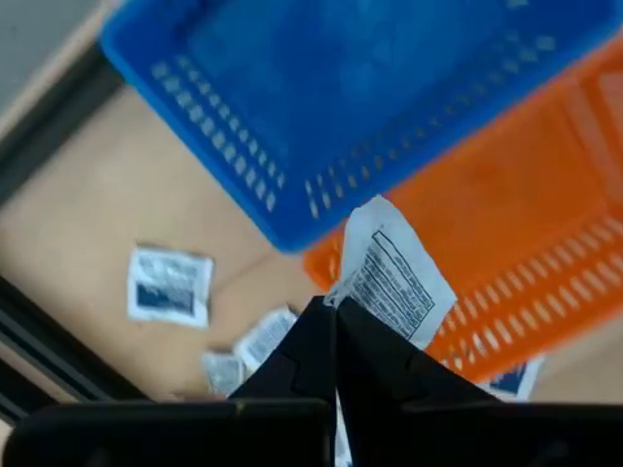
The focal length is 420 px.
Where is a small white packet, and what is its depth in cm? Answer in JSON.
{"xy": [168, 278], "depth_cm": 24.6}
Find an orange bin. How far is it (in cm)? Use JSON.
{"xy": [554, 212], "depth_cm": 22.2}
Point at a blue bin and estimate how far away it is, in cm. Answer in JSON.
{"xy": [316, 92], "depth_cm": 20.0}
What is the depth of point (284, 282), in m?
0.247
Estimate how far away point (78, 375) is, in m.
0.255
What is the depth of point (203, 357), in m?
0.269
